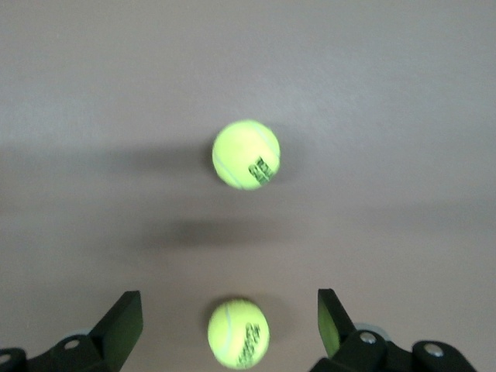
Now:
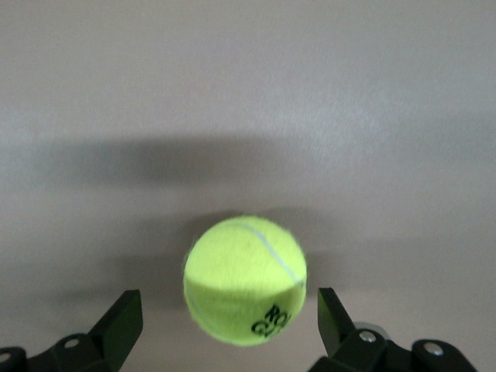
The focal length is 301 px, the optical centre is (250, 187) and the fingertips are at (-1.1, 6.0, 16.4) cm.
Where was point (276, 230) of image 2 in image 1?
[262, 126]
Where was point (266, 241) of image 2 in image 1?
[255, 128]
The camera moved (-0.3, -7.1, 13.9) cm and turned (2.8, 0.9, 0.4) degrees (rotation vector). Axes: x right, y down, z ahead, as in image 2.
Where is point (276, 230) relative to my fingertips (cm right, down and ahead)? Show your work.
Same point in image 1: (262, 126)
Lens distortion: small
Without the rotation = (262, 126) rotated by (-2.8, -0.9, -0.4) degrees = (257, 141)
Shift in y = 141 - 230 = -89 px
Pixels from centre = 141 - 187 = -46 px
Depth = (focal length * move down - pixels from centre * move ahead) / shift = (301 * (-7.1) - (-46) * 13.9) / (-89) = (-2137.1 - (-639.4)) / (-89) = -1497.7 / (-89) = 16.8 cm
Right of the camera = (x - centre x) * depth / focal length = (276 - 250) * 16.8 / 301 = 1.5 cm
Down from the camera = (y - centre y) * depth / focal length = (230 - 187) * 16.8 / 301 = 2.4 cm
Offset = (right, down, depth) - fingertips = (1.5, 2.4, 16.8) - (-1.1, 6.0, 16.4) = (2.6, -3.6, 0.4) cm
Is that point where the fingertips would close? no
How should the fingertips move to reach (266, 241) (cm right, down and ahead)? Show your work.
Same point in image 1: (255, 128)
Lens distortion: small
Without the rotation = (255, 128) rotated by (-2.8, -0.9, -0.4) degrees = (250, 143)
Shift in y = 143 - 241 = -98 px
Pixels from centre = 143 - 187 = -44 px
Depth = (focal length * move down - pixels from centre * move ahead) / shift = (301 * (-7.1) - (-44) * 13.9) / (-98) = (-2137.1 - (-611.6)) / (-98) = -1525.5 / (-98) = 15.6 cm
Right of the camera = (x - centre x) * depth / focal length = (266 - 250) * 15.6 / 301 = 0.8 cm
Down from the camera = (y - centre y) * depth / focal length = (241 - 187) * 15.6 / 301 = 2.8 cm
Offset = (right, down, depth) - fingertips = (0.8, 2.8, 15.6) - (-1.1, 6.0, 16.4) = (1.9, -3.2, -0.8) cm
Is that point where the fingertips would close? no
